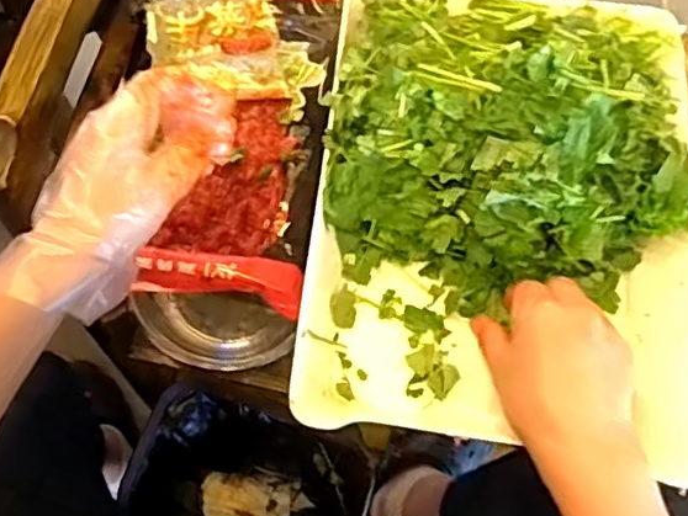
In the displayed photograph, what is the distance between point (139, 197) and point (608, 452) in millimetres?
273

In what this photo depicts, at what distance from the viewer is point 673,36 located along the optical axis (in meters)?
0.538

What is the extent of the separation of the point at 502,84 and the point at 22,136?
0.304 metres

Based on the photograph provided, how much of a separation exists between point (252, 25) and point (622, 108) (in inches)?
10.37

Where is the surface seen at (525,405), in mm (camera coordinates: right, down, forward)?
(97, 81, 410)

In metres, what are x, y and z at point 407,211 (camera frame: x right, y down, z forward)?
(0.039, -0.031, 0.477)

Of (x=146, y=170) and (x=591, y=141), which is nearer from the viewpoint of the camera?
(x=146, y=170)

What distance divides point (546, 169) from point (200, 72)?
252 millimetres

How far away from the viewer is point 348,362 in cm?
47.4

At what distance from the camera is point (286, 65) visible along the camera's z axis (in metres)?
0.528

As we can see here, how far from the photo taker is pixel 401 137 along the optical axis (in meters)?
0.476

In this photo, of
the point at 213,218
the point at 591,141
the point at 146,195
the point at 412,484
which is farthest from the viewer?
the point at 412,484

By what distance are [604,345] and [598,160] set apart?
12.7 cm

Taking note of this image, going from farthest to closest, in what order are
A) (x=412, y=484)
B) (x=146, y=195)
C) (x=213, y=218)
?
1. (x=412, y=484)
2. (x=213, y=218)
3. (x=146, y=195)

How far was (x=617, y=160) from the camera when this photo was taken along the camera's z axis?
1.545 feet

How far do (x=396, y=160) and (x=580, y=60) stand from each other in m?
0.129

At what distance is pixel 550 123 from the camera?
44.8 cm

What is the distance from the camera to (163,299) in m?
0.754

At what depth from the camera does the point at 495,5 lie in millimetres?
536

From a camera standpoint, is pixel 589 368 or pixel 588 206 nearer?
pixel 589 368

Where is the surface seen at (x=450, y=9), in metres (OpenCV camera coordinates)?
(0.076, -0.184, 0.544)

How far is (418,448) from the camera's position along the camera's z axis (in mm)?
915
